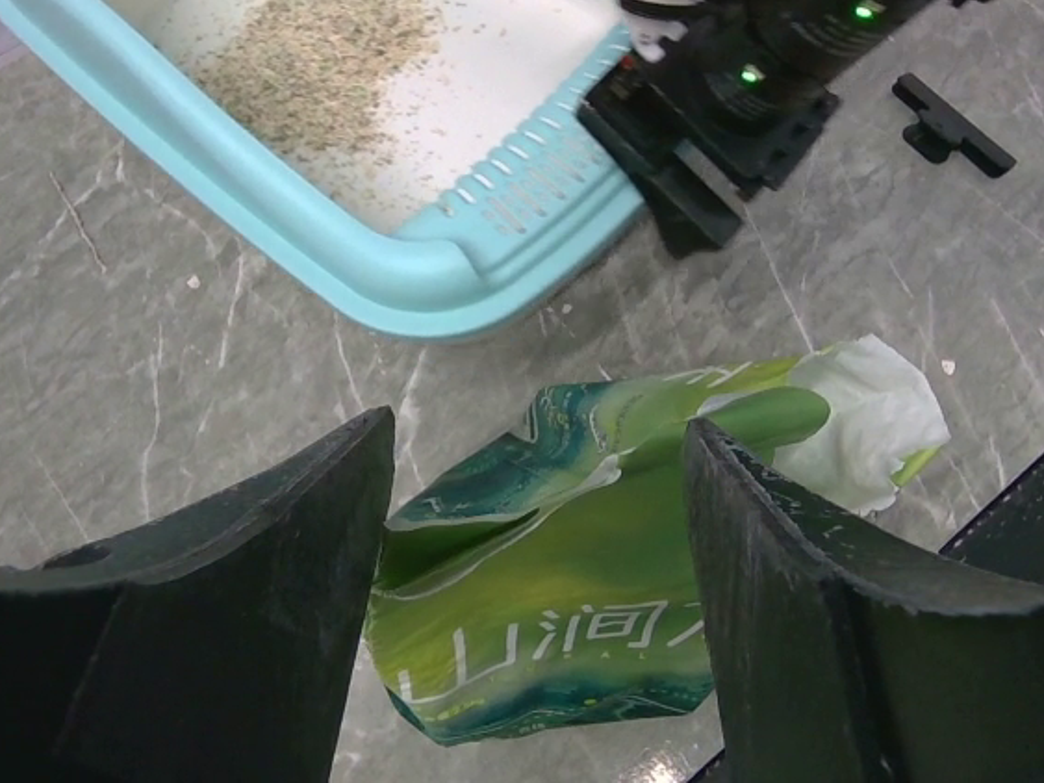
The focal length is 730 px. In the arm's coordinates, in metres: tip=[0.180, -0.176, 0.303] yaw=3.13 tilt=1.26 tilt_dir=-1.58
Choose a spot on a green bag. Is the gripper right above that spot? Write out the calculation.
Green bag: at (534, 596)
Where the gripper would land: (567, 562)
Gap right in the image ≈ -0.006 m
Gap up in the image ≈ -0.028 m
Image right, in the arm's axes = (cos(yaw), sin(yaw)) = (cos(3.13), sin(3.13)) = (-1.000, 0.012)
Image up, in the arm's axes = (-sin(yaw), cos(yaw)) = (-0.012, -1.000)
Move = gap right · image right + gap up · image up = -0.006 · (-1.000, 0.012) + (-0.028) · (-0.012, -1.000) = (0.006, 0.028) m
Target = tip + move = (0.180, -0.176) + (0.006, 0.028) = (0.186, -0.148) m
Distance to move = √(0.006² + 0.028²) = 0.029 m
Lined up (within 0.02 m)? 0.029 ≥ 0.02, so no
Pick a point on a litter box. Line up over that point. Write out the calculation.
Litter box: at (76, 2)
Where the gripper would land: (567, 562)
Gap right in the image ≈ -0.229 m
Gap up in the image ≈ 0.233 m
Image right, in the arm's axes = (cos(yaw), sin(yaw)) = (cos(3.13), sin(3.13)) = (-1.000, 0.012)
Image up, in the arm's axes = (-sin(yaw), cos(yaw)) = (-0.012, -1.000)
Move = gap right · image right + gap up · image up = -0.229 · (-1.000, 0.012) + 0.233 · (-0.012, -1.000) = (0.226, -0.236) m
Target = tip + move = (0.180, -0.176) + (0.226, -0.236) = (0.406, -0.412) m
Distance to move = √(0.226² + (-0.236)²) = 0.327 m
Already lined up (within 0.02 m)? 0.327 ≥ 0.02, so no
